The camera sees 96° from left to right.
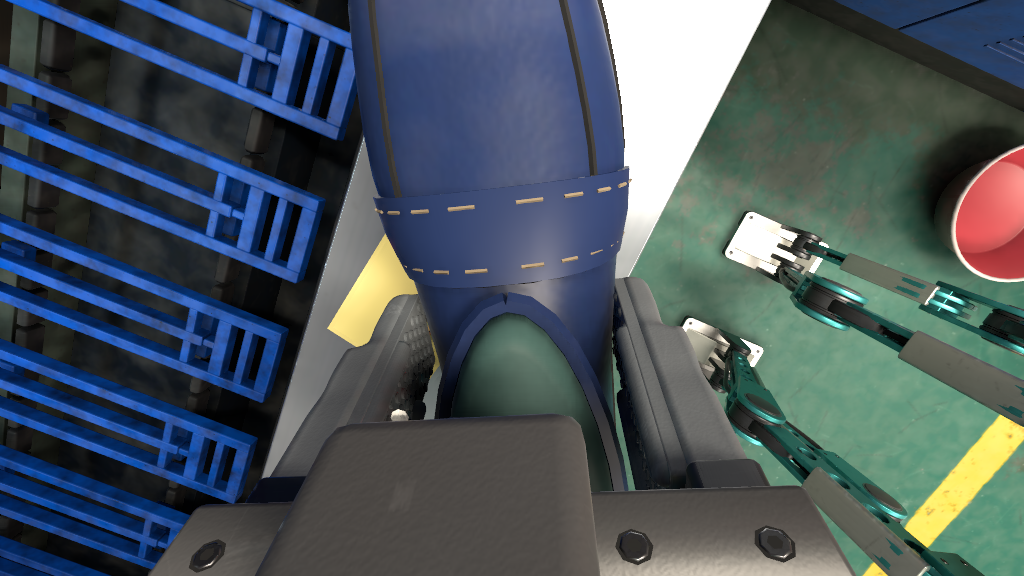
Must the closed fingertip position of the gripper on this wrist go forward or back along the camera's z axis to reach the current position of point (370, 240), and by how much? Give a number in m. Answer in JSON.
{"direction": "forward", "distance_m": 0.136}

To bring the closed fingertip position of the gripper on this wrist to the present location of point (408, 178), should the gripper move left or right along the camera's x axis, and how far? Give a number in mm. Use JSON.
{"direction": "left", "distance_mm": 31}

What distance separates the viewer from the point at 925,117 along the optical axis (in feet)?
3.237

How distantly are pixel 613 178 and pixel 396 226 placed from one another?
6.2cm

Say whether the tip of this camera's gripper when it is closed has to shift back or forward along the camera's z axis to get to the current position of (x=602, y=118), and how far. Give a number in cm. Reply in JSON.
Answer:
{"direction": "back", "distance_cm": 2.8}

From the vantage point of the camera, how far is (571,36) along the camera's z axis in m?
0.125

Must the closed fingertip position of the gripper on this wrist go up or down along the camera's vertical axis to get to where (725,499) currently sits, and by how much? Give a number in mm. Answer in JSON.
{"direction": "down", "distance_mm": 19}

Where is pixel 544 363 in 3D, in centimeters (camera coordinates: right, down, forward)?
(0.7, 1.7, 10.7)

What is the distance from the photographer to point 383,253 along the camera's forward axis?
29.5cm

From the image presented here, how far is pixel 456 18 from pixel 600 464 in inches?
4.79

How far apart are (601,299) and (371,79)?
0.090 meters

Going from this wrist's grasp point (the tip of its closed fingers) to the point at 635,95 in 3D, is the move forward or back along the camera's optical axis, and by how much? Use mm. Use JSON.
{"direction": "forward", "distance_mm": 102}

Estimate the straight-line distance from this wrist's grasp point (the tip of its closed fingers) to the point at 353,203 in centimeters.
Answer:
17.6

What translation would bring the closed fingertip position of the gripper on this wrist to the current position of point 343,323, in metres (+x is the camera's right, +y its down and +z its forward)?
(-0.115, 0.012, 0.153)

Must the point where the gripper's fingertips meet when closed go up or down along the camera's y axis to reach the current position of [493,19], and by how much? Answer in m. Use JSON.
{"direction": "up", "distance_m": 0.083}

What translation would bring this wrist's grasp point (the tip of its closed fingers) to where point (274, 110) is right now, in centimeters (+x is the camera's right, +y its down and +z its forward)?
(-20.7, -16.4, 24.3)

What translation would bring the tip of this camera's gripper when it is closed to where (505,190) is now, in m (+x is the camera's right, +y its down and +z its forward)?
(-0.004, -0.037, -0.037)

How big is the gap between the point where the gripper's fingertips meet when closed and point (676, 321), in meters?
1.075

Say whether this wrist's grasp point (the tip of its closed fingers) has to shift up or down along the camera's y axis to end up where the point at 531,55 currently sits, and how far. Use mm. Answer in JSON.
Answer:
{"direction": "up", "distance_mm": 73}

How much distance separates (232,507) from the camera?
0.245ft
